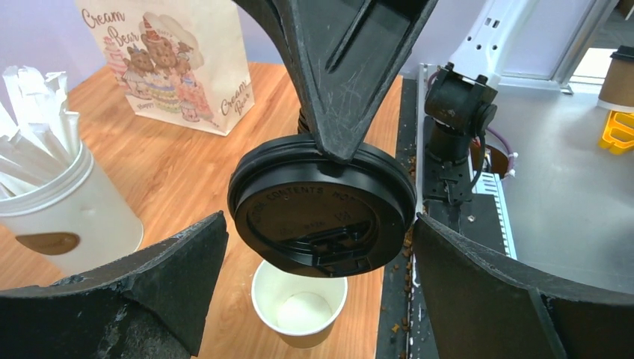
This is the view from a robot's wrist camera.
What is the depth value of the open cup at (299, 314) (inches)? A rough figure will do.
It's 14 inches away.
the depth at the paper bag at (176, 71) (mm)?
Approximately 513 millimeters.
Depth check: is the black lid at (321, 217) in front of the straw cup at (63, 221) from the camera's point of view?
Yes
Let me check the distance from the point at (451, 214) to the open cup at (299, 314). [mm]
Best guess: 252 millimeters.
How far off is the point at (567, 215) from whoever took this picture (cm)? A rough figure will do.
Roughly 46 centimeters from the viewpoint.
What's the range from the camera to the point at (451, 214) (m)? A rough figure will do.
Maybe 0.46 meters.
